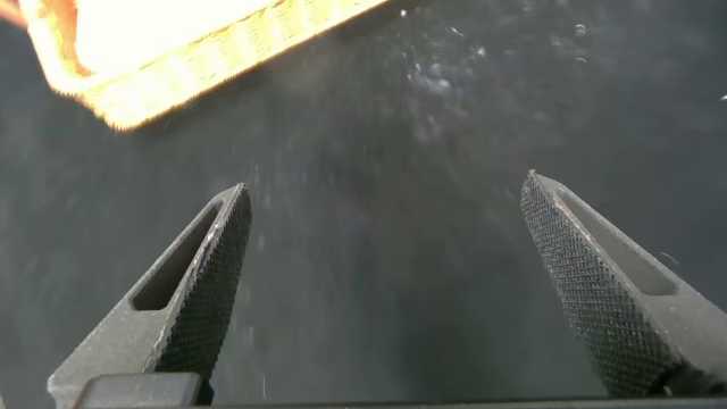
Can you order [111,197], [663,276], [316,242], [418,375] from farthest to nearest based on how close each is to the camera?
1. [111,197]
2. [316,242]
3. [418,375]
4. [663,276]

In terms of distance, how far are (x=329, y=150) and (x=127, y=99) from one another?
0.638ft

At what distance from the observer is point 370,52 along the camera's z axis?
14.84 inches

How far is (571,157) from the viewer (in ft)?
1.096

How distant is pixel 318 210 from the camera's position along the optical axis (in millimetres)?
336

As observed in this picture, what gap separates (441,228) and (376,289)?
0.077 metres

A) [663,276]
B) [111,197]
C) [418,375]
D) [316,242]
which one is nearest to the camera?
[663,276]

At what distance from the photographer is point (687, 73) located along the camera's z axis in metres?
0.347

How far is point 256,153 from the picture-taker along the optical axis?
0.355 meters

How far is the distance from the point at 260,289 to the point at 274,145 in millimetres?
135

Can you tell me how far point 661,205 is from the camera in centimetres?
31.7

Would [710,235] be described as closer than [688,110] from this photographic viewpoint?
Yes

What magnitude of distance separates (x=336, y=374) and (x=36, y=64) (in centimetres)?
45.4

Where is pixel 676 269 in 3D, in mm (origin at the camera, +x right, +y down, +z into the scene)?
(266, 56, 302)

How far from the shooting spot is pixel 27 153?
0.368 m

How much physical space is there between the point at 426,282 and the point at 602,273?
236 millimetres

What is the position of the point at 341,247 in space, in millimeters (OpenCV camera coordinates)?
(-13, 39, 325)

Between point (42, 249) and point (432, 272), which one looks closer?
point (432, 272)

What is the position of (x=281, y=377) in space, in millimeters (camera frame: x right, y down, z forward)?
(-62, 143, 299)

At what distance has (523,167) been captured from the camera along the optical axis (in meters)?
0.334

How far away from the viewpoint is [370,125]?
35.5 centimetres

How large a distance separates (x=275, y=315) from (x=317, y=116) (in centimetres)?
19.0

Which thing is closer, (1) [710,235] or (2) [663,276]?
(2) [663,276]
